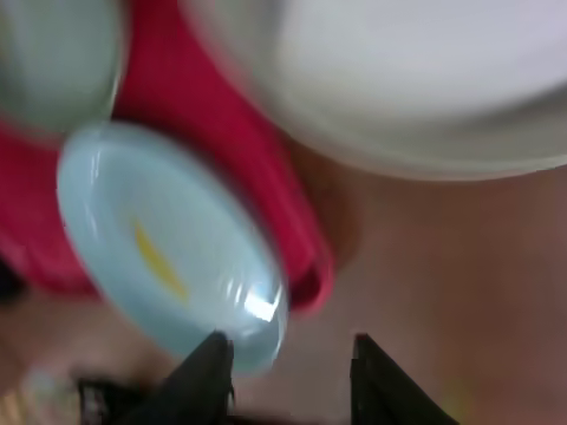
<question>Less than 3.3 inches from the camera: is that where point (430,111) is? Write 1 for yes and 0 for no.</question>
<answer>0</answer>
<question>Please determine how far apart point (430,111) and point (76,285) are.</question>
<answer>About 16 inches</answer>
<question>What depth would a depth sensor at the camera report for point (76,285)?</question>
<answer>About 16 inches</answer>
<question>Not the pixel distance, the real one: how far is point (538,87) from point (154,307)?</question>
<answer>About 12 inches</answer>
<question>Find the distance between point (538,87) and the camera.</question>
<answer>About 5 inches</answer>
